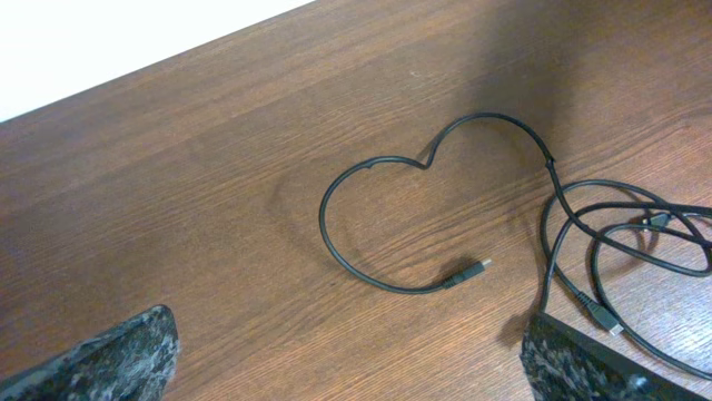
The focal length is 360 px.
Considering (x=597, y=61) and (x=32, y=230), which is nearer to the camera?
(x=32, y=230)

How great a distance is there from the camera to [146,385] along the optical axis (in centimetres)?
8.2

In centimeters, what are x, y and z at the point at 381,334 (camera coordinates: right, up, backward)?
(2.3, -12.8, -34.5)

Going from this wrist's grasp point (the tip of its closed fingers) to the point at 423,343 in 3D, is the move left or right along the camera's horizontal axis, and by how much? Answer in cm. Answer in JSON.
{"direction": "right", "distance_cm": 6.4}

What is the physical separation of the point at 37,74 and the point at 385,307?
51.4cm

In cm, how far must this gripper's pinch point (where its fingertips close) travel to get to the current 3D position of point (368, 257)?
28.3

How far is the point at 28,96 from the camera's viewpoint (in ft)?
1.534

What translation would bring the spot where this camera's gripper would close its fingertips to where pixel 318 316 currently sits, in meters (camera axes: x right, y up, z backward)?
(-0.036, -0.080, -0.260)

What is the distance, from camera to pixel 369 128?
441 millimetres

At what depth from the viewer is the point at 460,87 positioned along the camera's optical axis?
0.460 meters

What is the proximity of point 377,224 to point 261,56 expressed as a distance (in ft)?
0.967

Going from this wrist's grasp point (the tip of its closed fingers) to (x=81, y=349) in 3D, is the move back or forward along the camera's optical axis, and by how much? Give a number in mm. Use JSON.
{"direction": "back", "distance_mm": 26}

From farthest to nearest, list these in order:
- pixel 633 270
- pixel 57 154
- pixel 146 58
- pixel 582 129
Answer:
pixel 146 58
pixel 57 154
pixel 582 129
pixel 633 270

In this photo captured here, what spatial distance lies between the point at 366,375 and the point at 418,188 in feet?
0.652

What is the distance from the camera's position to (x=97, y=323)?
1.190 feet

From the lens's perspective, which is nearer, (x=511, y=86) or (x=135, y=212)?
(x=135, y=212)

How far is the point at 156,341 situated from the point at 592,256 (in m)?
0.399

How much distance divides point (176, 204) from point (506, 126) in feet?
1.308

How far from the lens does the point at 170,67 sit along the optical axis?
50.2 cm

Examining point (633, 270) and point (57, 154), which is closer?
point (633, 270)

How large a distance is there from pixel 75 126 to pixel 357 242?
1.329 ft

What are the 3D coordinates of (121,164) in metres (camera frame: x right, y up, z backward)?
(-0.289, 0.045, -0.440)

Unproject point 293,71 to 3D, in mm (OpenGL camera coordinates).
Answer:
(-86, 174, -486)

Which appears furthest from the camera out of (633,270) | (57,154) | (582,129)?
(57,154)

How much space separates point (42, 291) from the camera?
38.0 centimetres

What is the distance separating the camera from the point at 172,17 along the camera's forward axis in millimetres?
469

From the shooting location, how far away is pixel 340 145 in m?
0.434
